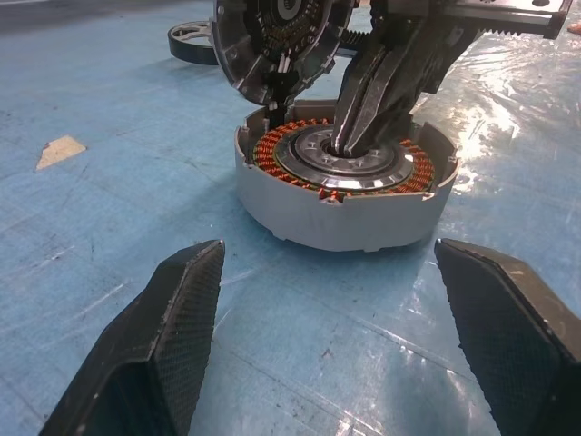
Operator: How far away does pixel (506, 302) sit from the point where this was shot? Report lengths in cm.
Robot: 7.0
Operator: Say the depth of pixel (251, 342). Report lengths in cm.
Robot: 11.9
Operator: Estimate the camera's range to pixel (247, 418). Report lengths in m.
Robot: 0.102
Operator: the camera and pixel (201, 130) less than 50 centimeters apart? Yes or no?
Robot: yes
